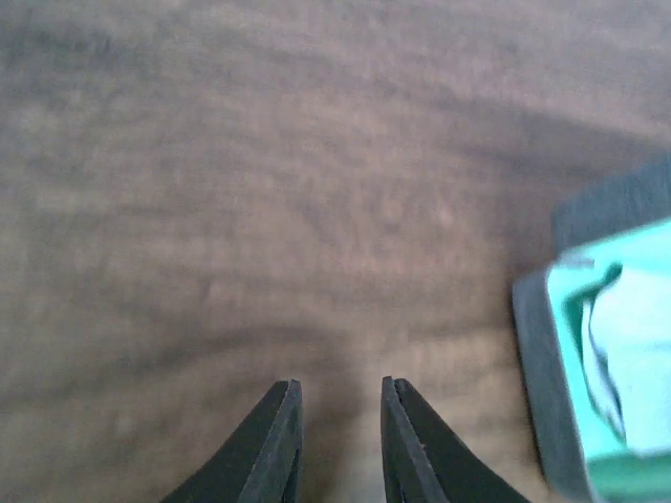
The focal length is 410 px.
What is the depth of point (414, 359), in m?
0.115
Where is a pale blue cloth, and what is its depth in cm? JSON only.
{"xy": [627, 320], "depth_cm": 13.2}
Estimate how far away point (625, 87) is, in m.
0.207
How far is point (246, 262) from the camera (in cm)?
10.9
